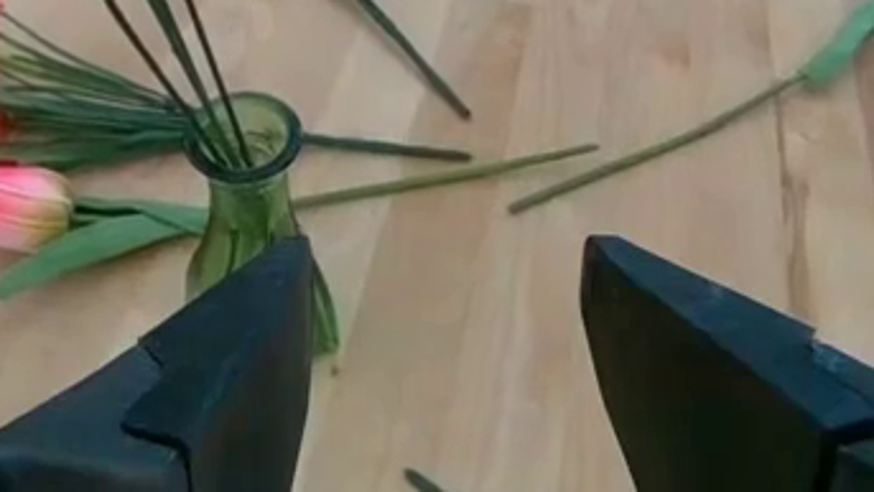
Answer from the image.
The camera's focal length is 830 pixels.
Question: my fingertips and the pink bud at [11, 202]: how far apart? (in centimetres)
Answer: 28

Question: how far away is the green vase at [248, 212] from the camera in this shot
(in centimetres)
Answer: 27

Question: State the lateral offset of the green vase at [248, 212] with respect to the gripper tips. (in centimetres)
Answer: left: 5

